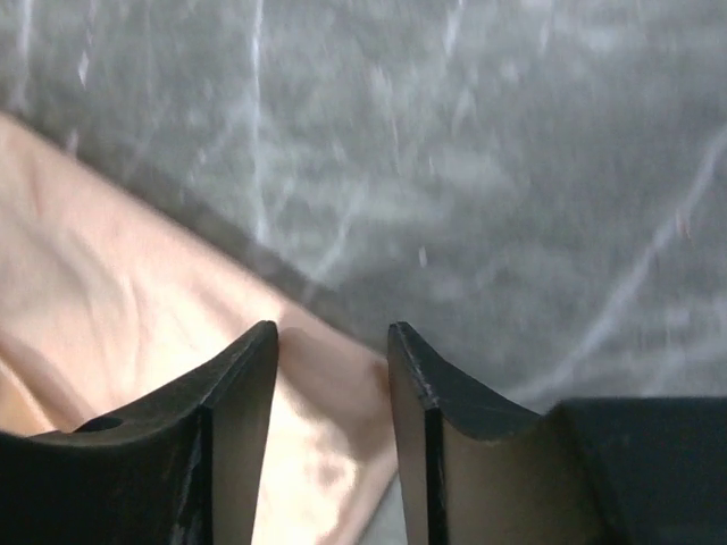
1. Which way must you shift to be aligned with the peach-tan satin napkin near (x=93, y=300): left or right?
Left
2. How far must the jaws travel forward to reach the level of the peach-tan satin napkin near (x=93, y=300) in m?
0.033 m
